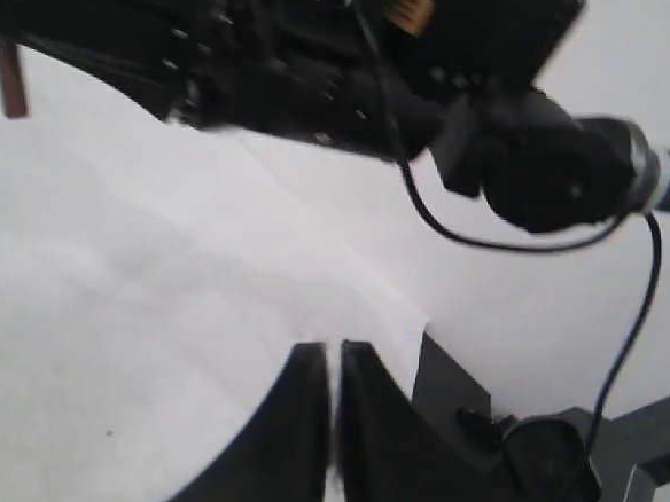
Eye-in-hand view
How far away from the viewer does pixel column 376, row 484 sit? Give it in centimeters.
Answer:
Estimated at 7.0 centimeters.
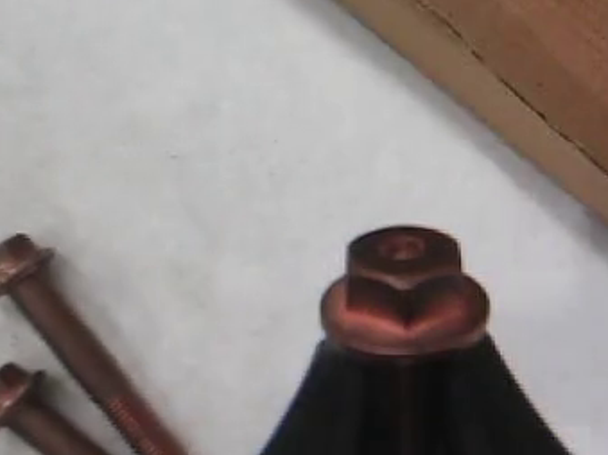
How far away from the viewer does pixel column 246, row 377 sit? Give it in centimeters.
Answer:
Estimated at 22.4 centimeters.
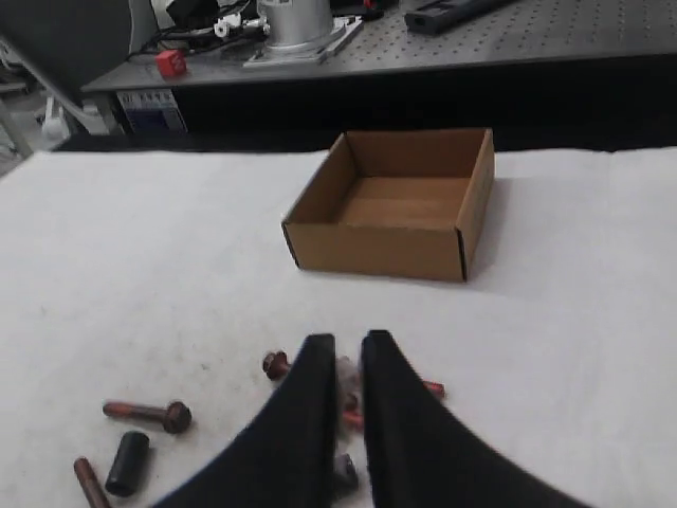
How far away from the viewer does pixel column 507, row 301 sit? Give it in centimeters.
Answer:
Estimated at 35.5 centimeters.
